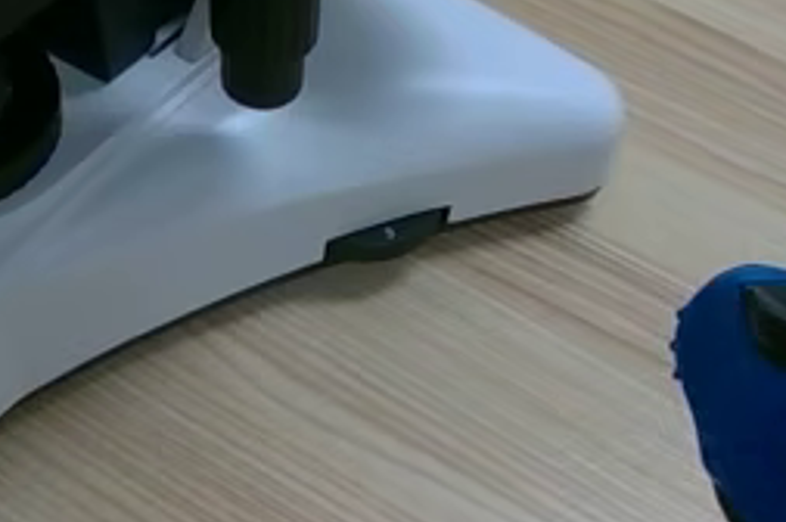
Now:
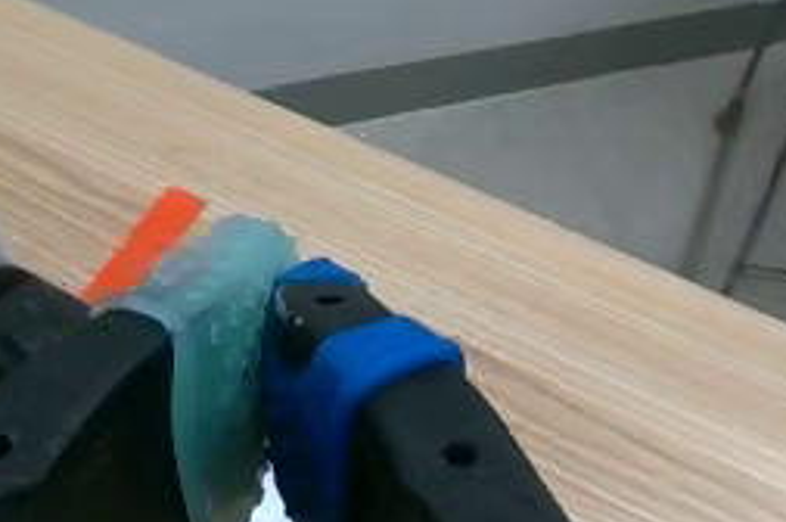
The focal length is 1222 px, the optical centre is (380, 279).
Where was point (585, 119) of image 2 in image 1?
hidden
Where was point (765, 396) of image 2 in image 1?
out of view
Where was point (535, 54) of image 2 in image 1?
hidden
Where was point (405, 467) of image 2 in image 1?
on the gripper
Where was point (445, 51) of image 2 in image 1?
out of view
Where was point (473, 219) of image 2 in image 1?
out of view
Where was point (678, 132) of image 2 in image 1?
hidden
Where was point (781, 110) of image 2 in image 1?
out of view
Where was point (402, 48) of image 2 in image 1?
out of view
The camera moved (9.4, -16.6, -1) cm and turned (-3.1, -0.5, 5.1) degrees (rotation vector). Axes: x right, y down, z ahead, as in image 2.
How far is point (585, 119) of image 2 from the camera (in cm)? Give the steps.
In image 1: hidden, so can't triangulate
Depth by eye ≈ 172.0 cm
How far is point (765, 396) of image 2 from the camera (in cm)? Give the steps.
In image 1: out of view, so can't triangulate
Depth by eye ≈ 48.6 cm
